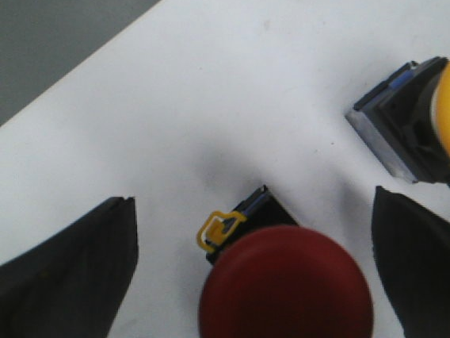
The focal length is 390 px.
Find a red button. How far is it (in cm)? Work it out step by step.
Pixel: (286, 282)
Edges: (206, 282), (365, 282)
Span in pixels = 365 - 206 = 159 px
Actual span ~ 3.5 cm
Distance = focal length * actual span / span in pixels = 390 * 3.5 / 159 = 8.6 cm
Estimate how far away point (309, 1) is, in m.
0.164
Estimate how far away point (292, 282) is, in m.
0.084
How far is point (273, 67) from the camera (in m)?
0.162
